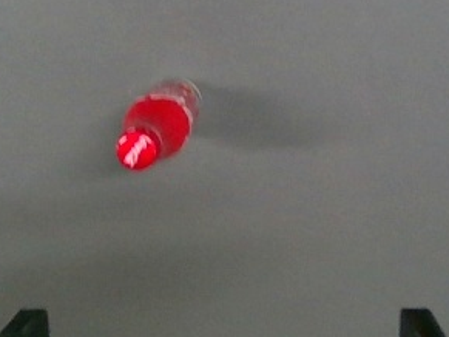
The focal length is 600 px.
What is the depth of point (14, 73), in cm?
56.2
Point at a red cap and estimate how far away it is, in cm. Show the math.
Position in the image: (136, 144)
Opposite edges: (118, 149), (159, 149)
Size in pixels = 159 - 118 = 41 px
Physical size ≈ 2.7 cm
Distance from the camera = focal length · physical size / size in pixels = 600 · 2.7 / 41 = 39.5 cm
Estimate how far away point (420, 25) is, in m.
0.562
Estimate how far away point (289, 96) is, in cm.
57.2
